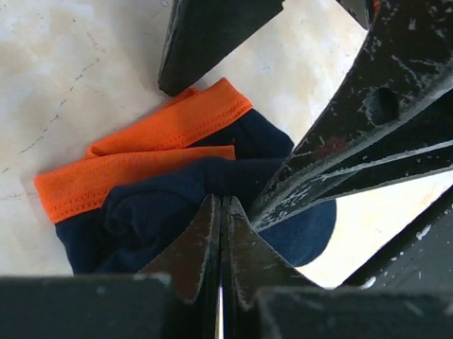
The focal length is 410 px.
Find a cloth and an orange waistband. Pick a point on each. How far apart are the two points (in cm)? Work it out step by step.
Cloth: at (117, 231), depth ≈ 13.6 cm
Orange waistband: at (135, 155), depth ≈ 15.7 cm
Difference in the image plane ≈ 2.5 cm
Depth difference = 15.7 - 13.6 = 2.1 cm
Straight-line distance = √(difference in the image plane² + depth difference²) = √(2.5² + 2.1²) = 3.3 cm
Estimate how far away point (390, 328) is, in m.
0.031
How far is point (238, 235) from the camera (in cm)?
10.3
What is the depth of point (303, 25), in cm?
23.2
